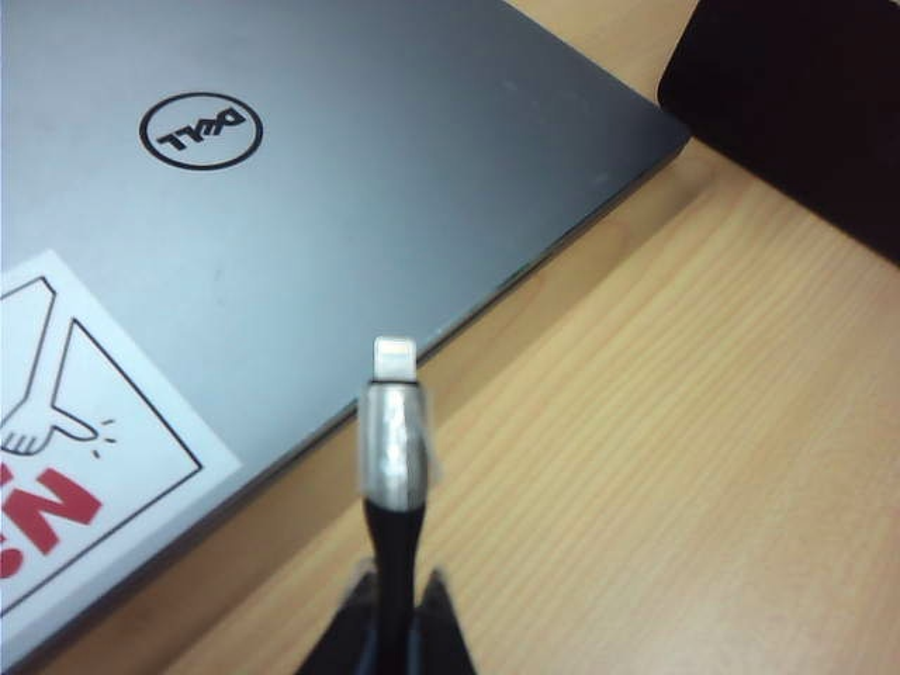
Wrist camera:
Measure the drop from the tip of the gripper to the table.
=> 8.2 cm
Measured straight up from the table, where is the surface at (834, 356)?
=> 0.0 cm
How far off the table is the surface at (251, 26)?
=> 2.0 cm
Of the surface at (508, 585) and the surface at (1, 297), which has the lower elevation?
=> The surface at (508, 585)
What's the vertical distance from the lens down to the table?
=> 18.2 cm
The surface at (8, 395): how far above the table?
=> 2.0 cm
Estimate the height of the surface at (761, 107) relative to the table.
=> 3.1 cm
